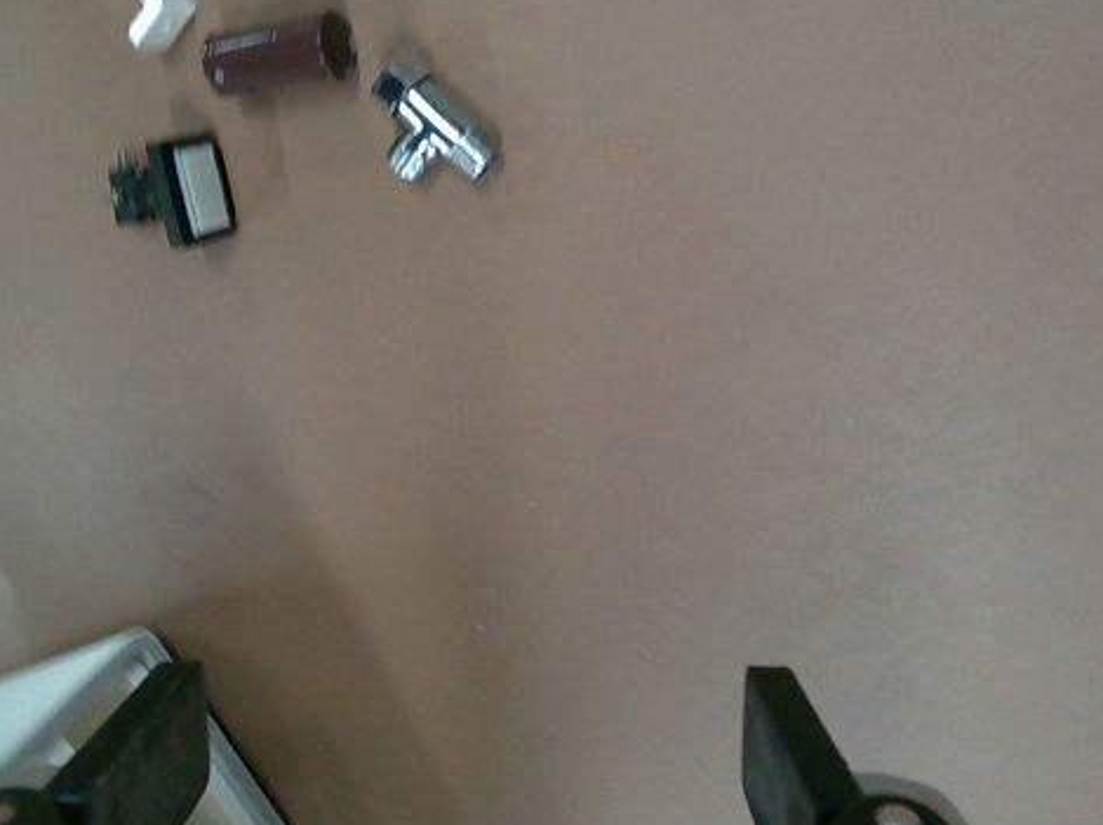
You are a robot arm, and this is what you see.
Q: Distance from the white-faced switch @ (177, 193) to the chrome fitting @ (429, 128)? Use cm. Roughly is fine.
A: 13 cm
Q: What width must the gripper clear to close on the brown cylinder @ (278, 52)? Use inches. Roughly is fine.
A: 1 in
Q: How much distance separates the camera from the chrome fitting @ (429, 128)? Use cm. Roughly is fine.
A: 38 cm
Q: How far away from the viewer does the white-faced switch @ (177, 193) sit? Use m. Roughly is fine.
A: 0.42 m
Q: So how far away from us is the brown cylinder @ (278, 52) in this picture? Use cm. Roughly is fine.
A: 39 cm
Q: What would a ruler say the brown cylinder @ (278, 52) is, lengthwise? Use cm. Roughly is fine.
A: 7 cm
